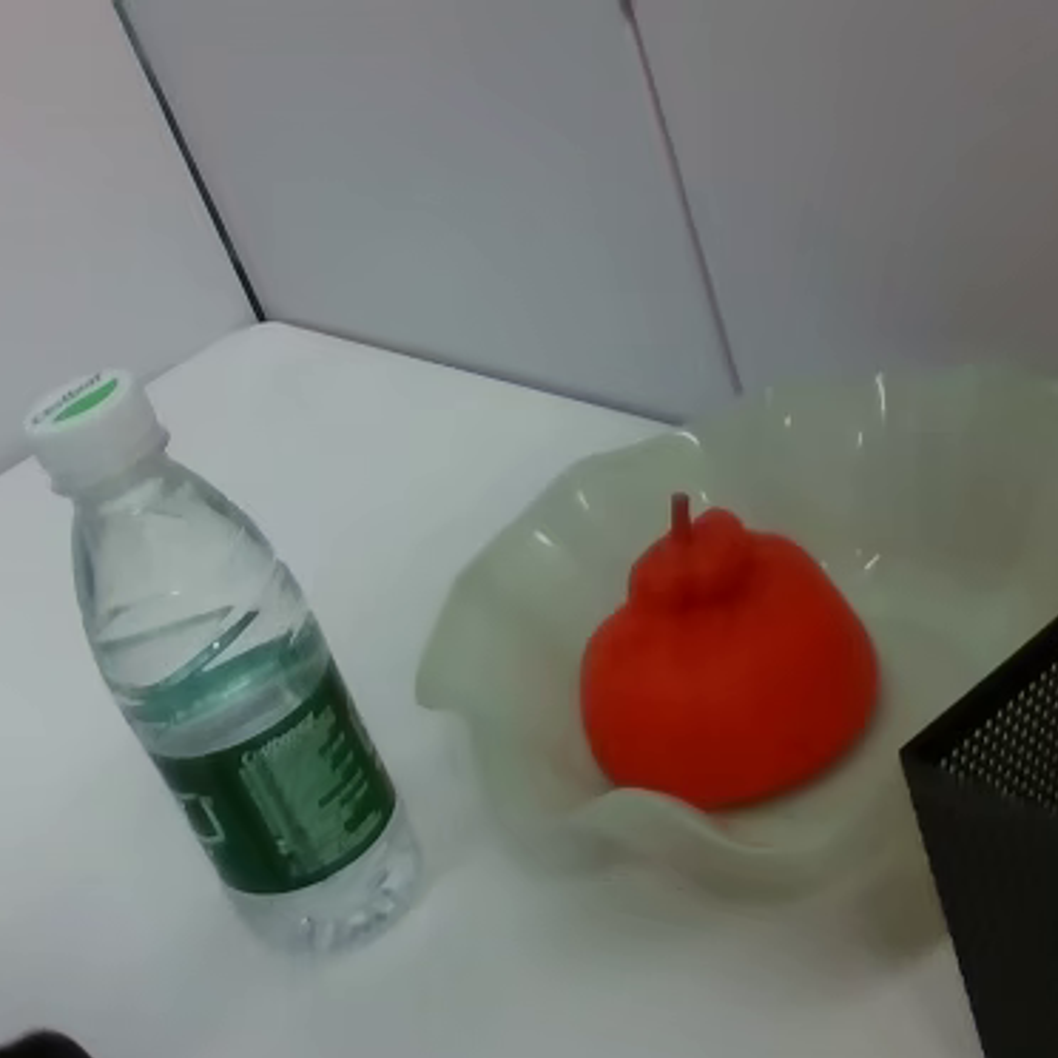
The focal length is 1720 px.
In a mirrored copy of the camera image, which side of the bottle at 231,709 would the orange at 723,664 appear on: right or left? Left
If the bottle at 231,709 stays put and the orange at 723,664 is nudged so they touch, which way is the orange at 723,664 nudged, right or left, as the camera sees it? Left
